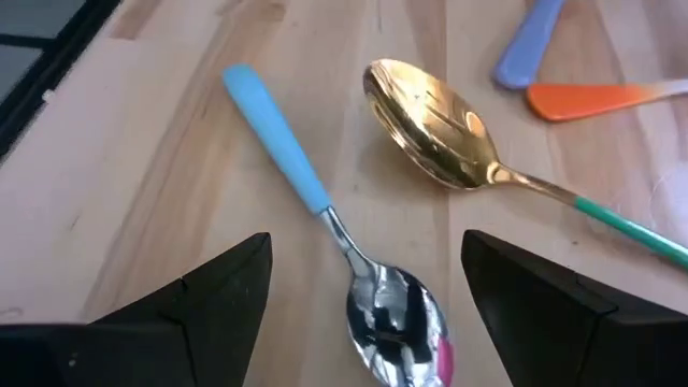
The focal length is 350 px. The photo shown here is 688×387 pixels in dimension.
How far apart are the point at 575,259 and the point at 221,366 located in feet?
0.396

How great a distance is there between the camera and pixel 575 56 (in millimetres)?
173

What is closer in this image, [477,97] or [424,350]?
[424,350]

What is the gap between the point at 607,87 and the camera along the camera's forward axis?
162 mm

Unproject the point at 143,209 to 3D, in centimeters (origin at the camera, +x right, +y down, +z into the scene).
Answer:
(-7.7, 0.7, 13.5)

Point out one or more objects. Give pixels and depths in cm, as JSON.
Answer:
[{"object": "blue-handled spoon", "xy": [323, 210], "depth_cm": 12.9}, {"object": "green handle", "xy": [634, 230], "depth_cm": 12.4}]

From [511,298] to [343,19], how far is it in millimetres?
164

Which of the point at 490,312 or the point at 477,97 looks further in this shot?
the point at 477,97

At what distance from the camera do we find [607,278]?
0.396ft

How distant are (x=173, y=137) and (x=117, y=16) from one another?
97 millimetres

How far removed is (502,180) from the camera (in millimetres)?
135

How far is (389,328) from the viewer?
10.6 cm

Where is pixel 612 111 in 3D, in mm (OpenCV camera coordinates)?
(123, -36, 157)

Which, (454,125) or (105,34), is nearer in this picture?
(454,125)

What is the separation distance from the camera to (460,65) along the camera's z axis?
17.1cm

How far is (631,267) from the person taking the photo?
12.2 centimetres

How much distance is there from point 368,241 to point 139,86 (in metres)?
0.132

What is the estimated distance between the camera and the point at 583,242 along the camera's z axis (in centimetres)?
12.7
